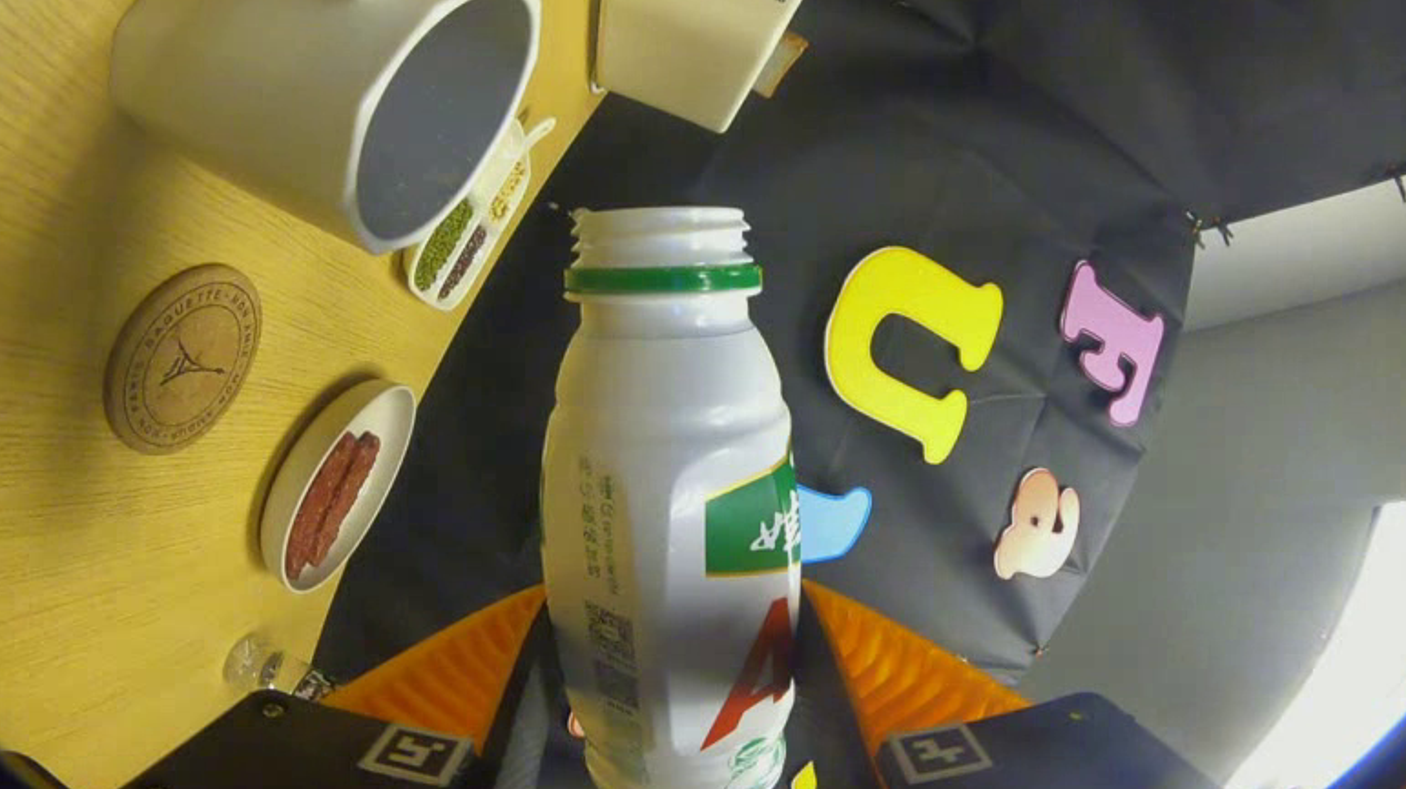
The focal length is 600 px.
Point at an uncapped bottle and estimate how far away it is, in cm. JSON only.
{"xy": [668, 534], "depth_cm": 9.6}
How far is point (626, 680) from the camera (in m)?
0.104
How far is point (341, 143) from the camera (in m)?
0.080
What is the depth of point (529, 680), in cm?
9.7
